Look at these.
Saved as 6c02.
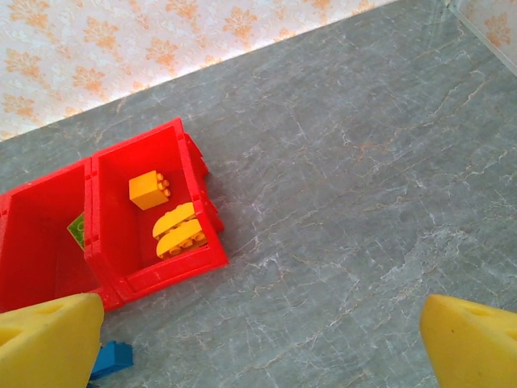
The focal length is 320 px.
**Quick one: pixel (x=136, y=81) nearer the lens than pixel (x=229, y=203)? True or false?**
False

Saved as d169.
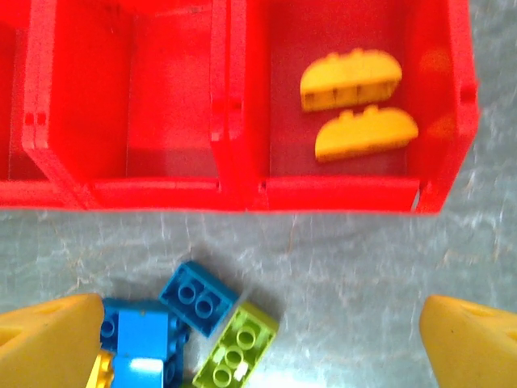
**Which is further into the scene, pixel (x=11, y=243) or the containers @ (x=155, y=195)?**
Pixel (x=11, y=243)

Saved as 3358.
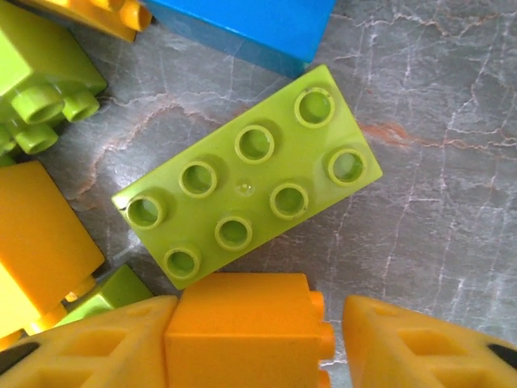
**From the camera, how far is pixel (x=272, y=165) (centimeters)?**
7.8 cm

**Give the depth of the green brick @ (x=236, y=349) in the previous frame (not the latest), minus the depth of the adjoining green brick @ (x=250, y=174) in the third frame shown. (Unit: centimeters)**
13.7 cm

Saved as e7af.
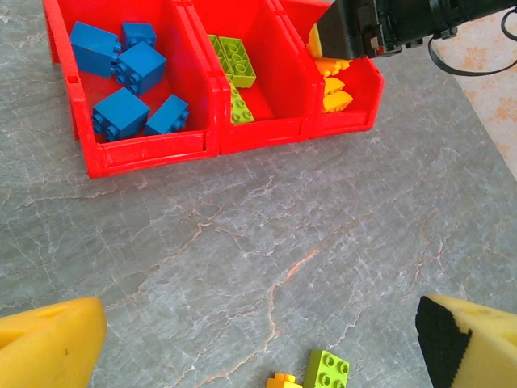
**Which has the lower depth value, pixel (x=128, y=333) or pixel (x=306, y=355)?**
Pixel (x=128, y=333)

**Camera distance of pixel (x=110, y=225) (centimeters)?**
27.5 cm

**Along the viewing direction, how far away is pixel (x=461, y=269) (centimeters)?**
44.5 cm

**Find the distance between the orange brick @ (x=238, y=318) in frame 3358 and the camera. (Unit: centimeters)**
7.9 cm

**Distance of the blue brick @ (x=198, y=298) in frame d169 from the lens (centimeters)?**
22.5 cm

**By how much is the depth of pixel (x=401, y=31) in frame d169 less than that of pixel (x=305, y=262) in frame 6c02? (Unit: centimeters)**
11.1 cm

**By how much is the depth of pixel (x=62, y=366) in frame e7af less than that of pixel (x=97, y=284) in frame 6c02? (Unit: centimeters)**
30.6 cm

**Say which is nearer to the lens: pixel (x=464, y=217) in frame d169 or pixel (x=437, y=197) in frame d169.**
Pixel (x=437, y=197) in frame d169

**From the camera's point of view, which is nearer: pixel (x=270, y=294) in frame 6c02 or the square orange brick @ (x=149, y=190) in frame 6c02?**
Pixel (x=270, y=294) in frame 6c02

